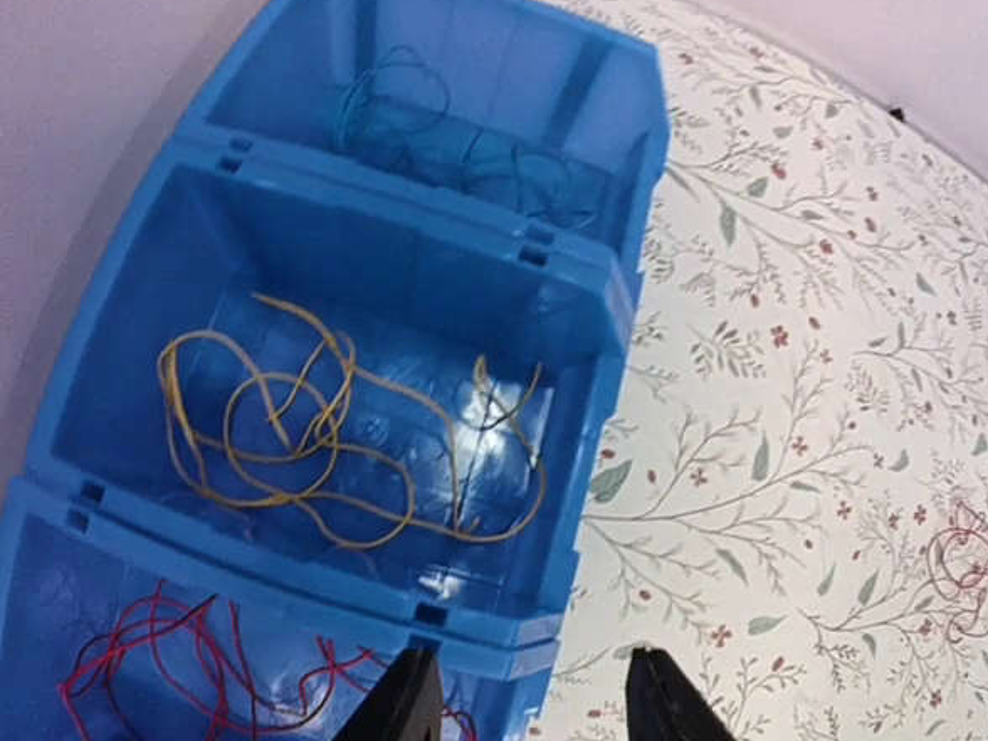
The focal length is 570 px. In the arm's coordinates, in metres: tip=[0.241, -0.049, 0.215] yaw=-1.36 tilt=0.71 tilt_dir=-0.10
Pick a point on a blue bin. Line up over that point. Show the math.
Blue bin: pixel (430, 291)
Where the gripper would land: (435, 565)
Offset right in the picture ≈ -0.010 m
Offset up in the picture ≈ 0.131 m
Picture right, in the arm's axes = (cos(yaw), sin(yaw)) = (cos(-1.36), sin(-1.36)) = (0.209, -0.978)
Picture up, in the arm's axes = (-sin(yaw), cos(yaw)) = (0.978, 0.209)
Move = offset right · picture right + offset up · picture up = -0.010 · (0.209, -0.978) + 0.131 · (0.978, 0.209) = (0.126, 0.037) m
Goal = tip + move = (0.241, -0.049) + (0.126, 0.037) = (0.367, -0.012) m
Distance to move = √(0.126² + 0.037²) = 0.131 m
Lined up to begin with (within 0.02 m)? 0.131 ≥ 0.02, so no
